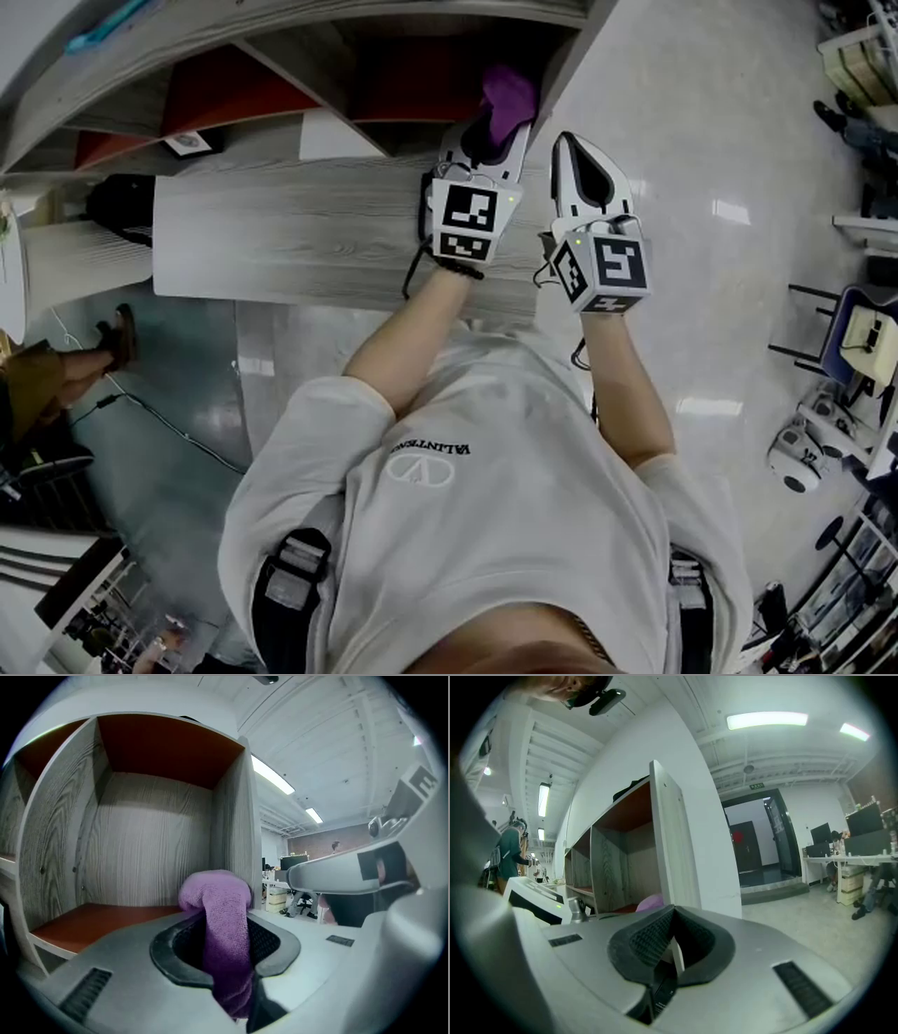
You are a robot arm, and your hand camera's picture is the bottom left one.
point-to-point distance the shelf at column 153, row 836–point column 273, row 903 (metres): 2.812
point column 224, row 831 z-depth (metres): 0.169
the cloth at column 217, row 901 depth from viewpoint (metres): 0.080
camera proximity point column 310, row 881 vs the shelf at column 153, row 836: point column 310, row 881
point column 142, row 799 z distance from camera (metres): 0.163
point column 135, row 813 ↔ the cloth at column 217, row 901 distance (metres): 0.212
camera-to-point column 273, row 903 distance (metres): 2.317
